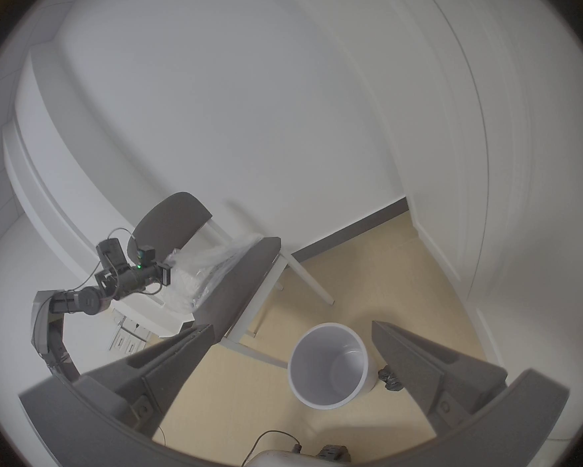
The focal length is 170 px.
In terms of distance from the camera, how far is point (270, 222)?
3.077ft

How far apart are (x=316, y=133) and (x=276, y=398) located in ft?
3.721

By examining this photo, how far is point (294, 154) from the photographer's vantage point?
2.369 ft

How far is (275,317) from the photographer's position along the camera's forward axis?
35.07 inches

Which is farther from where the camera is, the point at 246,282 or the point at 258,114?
the point at 258,114

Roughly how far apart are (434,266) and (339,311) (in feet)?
1.478

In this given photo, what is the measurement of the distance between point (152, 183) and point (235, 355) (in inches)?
43.50

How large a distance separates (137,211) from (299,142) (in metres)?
0.859

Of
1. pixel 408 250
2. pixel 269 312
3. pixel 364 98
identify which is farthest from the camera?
pixel 269 312

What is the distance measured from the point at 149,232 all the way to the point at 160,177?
1.309ft

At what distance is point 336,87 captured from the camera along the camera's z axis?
0.544 metres

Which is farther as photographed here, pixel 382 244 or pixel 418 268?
pixel 382 244

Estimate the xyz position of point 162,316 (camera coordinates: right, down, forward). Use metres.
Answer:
(-1.091, 0.693, 1.139)

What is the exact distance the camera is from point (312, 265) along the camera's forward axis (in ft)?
3.348

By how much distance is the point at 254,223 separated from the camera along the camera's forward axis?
3.111 ft

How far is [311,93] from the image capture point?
0.566 meters

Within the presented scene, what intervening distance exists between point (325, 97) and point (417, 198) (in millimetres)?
513

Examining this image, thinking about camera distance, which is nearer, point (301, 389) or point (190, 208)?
point (301, 389)

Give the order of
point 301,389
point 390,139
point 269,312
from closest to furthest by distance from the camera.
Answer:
point 301,389, point 390,139, point 269,312

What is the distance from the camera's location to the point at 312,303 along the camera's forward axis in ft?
2.679

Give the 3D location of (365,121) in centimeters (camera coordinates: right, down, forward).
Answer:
(31.0, -47.3, 61.3)

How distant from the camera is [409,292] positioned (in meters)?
0.564

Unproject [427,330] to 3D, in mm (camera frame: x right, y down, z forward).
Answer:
(461, 324, 431)
